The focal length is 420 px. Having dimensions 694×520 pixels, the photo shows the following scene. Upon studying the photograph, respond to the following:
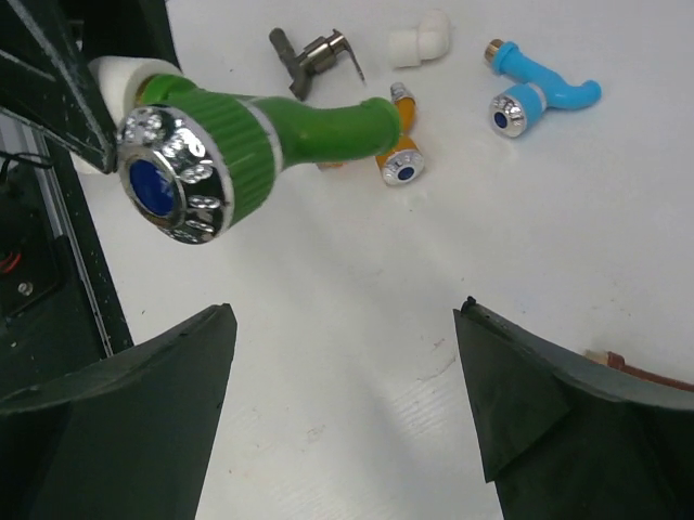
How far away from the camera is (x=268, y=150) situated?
0.113 meters

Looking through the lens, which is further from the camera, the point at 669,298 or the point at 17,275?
the point at 17,275

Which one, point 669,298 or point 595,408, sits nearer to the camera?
point 595,408

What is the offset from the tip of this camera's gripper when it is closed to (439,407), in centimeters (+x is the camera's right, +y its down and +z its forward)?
(6.9, 8.7, 16.1)

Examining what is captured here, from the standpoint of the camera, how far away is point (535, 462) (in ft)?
0.291

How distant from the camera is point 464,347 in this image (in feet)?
0.465

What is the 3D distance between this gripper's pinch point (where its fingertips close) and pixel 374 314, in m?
0.200

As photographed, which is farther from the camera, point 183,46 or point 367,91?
point 183,46

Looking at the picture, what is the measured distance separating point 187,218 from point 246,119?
0.100 feet

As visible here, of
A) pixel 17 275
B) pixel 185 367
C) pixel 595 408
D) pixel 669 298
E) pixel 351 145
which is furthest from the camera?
pixel 17 275

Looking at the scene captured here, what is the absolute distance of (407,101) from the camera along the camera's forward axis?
15.50 inches

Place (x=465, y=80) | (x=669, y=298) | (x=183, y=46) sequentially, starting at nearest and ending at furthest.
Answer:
(x=669, y=298) < (x=465, y=80) < (x=183, y=46)

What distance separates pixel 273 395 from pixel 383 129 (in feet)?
0.858

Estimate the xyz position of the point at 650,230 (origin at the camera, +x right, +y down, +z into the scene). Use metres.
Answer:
(0.230, -0.027, 0.320)

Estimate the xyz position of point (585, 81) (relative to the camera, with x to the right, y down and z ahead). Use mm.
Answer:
(204, -158, 361)

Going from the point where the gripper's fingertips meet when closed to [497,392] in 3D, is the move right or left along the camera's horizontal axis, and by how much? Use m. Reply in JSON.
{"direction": "right", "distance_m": 0.040}

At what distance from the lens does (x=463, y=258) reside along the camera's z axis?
13.66 inches

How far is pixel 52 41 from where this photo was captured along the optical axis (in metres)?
0.148

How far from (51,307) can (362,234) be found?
1.063ft

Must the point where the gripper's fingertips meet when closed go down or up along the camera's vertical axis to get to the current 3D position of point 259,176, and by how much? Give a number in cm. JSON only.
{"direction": "up", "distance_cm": 4.1}

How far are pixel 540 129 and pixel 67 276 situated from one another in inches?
19.03

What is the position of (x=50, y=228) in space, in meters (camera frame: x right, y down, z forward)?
(-0.331, -0.042, 0.465)

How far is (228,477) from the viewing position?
328mm

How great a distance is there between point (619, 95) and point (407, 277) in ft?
0.808

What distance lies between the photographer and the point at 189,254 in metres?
0.415

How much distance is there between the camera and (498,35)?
0.422 m

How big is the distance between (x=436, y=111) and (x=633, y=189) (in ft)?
0.598
